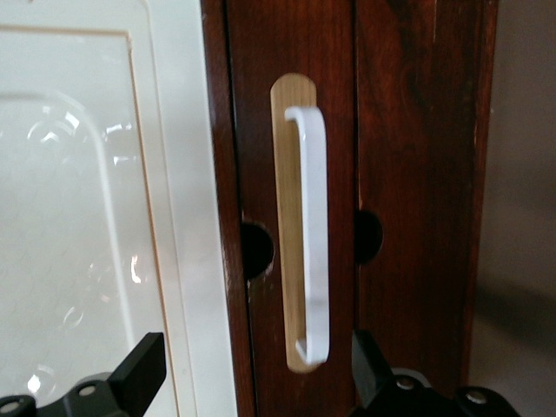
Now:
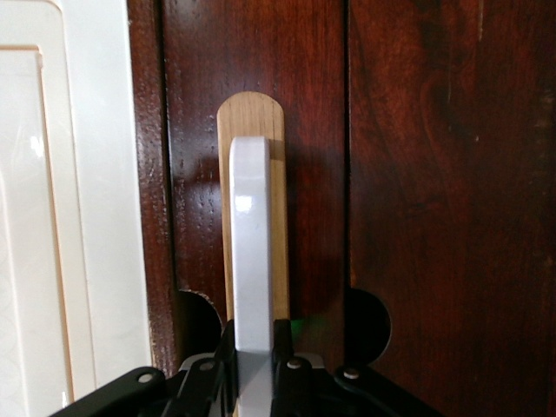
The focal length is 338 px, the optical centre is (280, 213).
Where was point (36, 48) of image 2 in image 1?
[126, 33]
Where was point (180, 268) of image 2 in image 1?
[242, 205]
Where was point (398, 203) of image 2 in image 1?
[387, 151]
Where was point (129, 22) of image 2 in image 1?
[203, 16]
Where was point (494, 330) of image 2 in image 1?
[441, 231]
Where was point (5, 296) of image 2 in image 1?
[101, 239]
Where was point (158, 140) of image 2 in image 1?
[227, 109]
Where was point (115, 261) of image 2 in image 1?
[193, 204]
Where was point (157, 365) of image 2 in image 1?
[229, 280]
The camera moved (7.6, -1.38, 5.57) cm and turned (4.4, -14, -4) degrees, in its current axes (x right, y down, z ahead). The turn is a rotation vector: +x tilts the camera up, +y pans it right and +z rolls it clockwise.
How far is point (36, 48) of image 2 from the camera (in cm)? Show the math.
Match in image 1: (126, 33)
Lens distortion: small
Without the rotation = (126, 33) rotated by (-4.4, 14, 4) degrees = (231, 70)
Disparity in x = 231 - 36 = 195 px
Pixels from centre = 231 - 280 = -49 px
Depth = (focal length * move right - pixels from centre * move ahead) / disparity = (338 * 7.6 - (-49) * 5.57) / 195 = (2568.8 - (-272.93)) / 195 = 2841.73 / 195 = 14.6 cm
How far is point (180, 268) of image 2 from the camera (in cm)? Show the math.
Match in image 1: (242, 205)
Lens distortion: small
Without the rotation = (242, 205) rotated by (-4.4, 14, 4) degrees = (325, 231)
Disparity in x = 325 - 180 = 145 px
Pixels from centre = 325 - 280 = 45 px
Depth = (focal length * move right - pixels from centre * move ahead) / disparity = (338 * 7.6 - 45 * 5.57) / 145 = (2568.8 - 250.65) / 145 = 2318.15 / 145 = 16.0 cm
